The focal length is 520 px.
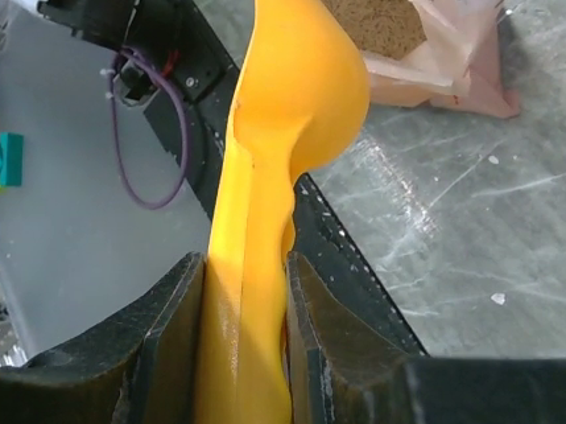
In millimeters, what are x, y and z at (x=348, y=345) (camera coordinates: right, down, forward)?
(10, 21, 82)

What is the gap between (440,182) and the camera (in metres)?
0.429

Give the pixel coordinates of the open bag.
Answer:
[446,9]

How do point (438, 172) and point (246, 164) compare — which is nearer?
point (246, 164)

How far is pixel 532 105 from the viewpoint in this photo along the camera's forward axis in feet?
1.292

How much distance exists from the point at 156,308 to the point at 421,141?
14.75 inches

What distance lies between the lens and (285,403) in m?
0.115

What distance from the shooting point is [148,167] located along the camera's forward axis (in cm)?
59.7

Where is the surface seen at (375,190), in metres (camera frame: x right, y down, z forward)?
(0.081, -0.019, 0.458)

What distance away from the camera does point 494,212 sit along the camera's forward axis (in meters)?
0.407

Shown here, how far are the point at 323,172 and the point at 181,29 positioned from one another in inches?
9.37

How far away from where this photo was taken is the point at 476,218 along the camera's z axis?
0.413 meters

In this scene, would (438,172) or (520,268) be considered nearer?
(520,268)

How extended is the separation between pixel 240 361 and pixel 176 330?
0.088 ft

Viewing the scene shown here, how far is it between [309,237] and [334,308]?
389mm

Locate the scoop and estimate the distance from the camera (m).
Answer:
(288, 135), 0.158 m

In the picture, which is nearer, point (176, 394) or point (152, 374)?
point (152, 374)

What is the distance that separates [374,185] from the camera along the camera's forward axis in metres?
0.458

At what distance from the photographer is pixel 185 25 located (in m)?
0.565
